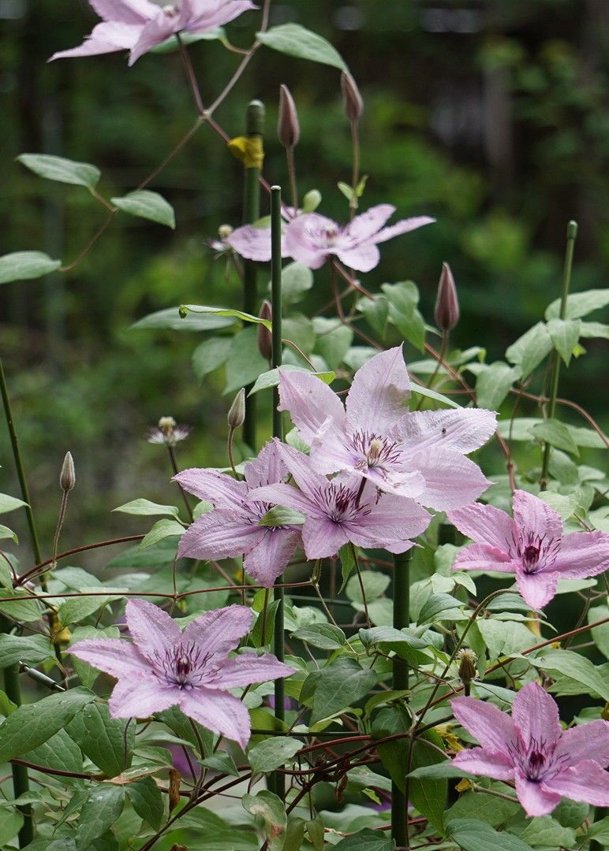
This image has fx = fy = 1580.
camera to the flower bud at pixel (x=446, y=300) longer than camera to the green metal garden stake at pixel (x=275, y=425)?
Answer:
Yes.
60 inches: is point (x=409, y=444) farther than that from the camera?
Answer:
No.
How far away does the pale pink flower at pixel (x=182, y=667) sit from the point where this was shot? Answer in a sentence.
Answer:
In this image, the depth of the pale pink flower at pixel (x=182, y=667) is roughly 31.6 inches.
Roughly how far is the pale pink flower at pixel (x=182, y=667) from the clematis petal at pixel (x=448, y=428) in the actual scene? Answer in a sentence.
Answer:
The estimated distance from the clematis petal at pixel (x=448, y=428) to the pale pink flower at pixel (x=182, y=667) is 7.4 inches.
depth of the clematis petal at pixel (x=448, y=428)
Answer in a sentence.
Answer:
The image puts the clematis petal at pixel (x=448, y=428) at a depth of 33.2 inches.
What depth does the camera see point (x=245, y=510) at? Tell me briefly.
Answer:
Measured from the camera, point (x=245, y=510) is 33.0 inches away.
